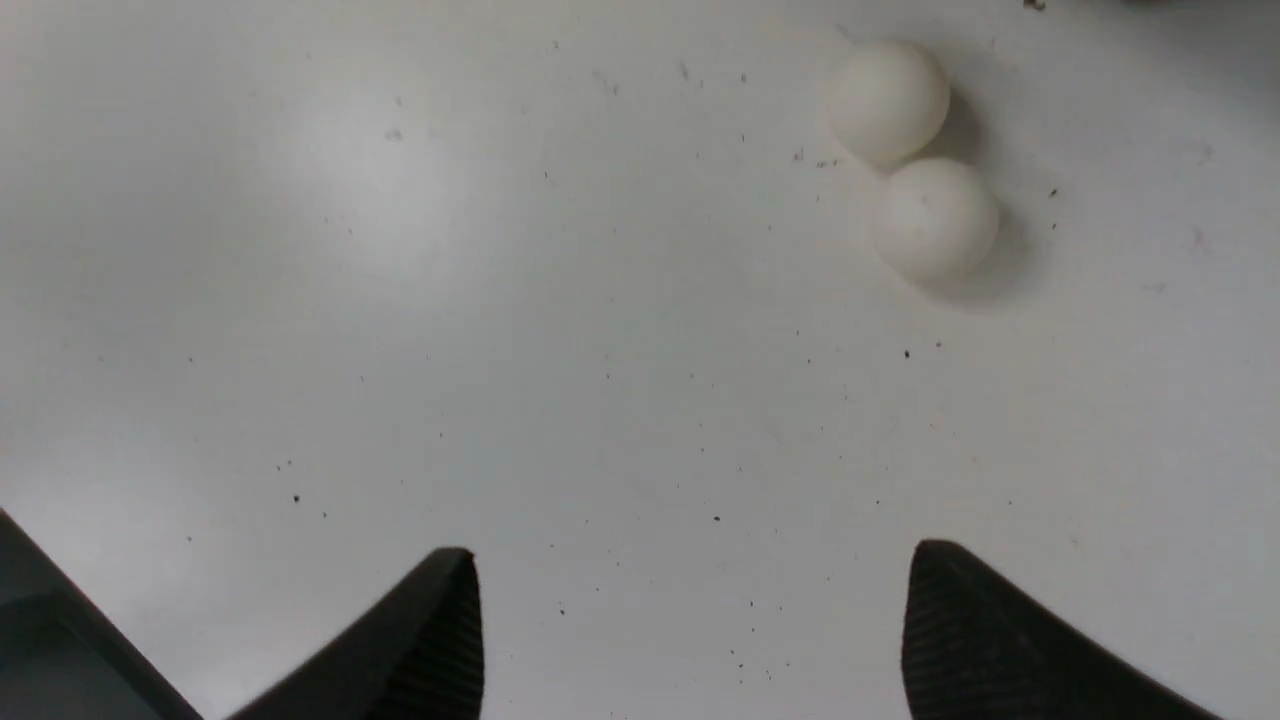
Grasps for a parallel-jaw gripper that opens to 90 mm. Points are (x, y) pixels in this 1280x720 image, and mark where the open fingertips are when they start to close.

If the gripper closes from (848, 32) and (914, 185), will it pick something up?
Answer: No

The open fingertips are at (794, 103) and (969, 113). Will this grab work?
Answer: Yes

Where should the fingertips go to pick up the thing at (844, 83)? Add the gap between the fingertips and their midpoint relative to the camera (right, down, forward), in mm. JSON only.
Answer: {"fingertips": [[782, 108], [982, 110]], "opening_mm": 68, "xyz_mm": [77, -93, 318]}

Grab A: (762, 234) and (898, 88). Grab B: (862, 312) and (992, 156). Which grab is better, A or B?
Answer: B

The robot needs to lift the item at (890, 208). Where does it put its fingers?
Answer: [[854, 179], [1001, 281]]

